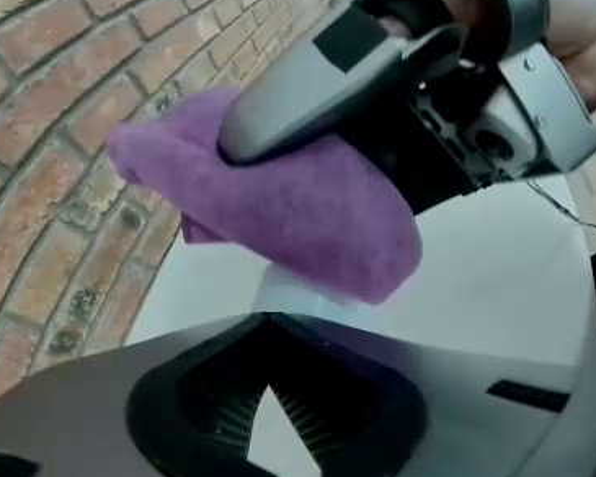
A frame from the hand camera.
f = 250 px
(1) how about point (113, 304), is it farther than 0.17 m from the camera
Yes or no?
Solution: Yes
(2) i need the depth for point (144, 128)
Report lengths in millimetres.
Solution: 101 mm
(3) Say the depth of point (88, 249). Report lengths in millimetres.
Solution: 233 mm
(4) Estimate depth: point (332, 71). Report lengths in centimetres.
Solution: 8.8 cm
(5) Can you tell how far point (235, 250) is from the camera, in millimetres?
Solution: 358 mm
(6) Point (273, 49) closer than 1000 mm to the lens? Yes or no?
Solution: Yes
